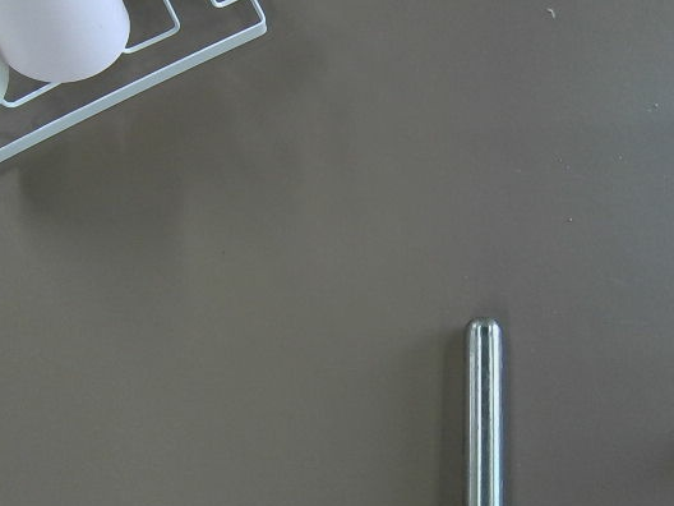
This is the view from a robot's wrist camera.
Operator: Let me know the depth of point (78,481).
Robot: approx. 38.0 cm
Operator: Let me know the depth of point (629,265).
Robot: approx. 41.3 cm
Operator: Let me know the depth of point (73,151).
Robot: approx. 41.2 cm
